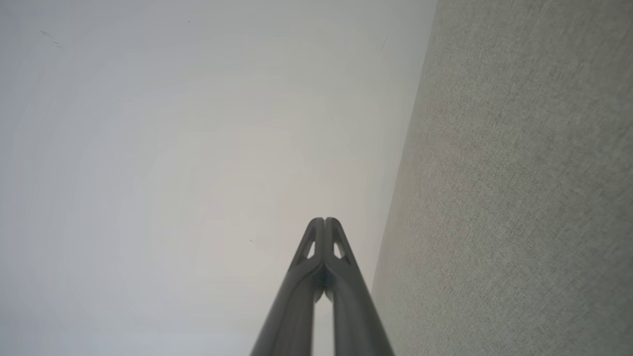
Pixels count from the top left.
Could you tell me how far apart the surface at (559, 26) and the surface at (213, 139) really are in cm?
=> About 52.9 centimetres
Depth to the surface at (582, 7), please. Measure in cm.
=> About 11.1 centimetres
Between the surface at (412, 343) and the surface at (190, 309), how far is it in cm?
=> About 66.3 centimetres
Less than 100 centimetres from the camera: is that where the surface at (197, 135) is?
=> Yes
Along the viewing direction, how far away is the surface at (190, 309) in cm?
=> About 73.5 centimetres
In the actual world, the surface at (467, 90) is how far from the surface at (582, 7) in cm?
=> About 9.6 centimetres
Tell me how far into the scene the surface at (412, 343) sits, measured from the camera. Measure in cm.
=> About 32.4 centimetres
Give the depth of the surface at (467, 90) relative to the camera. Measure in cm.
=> About 20.6 centimetres
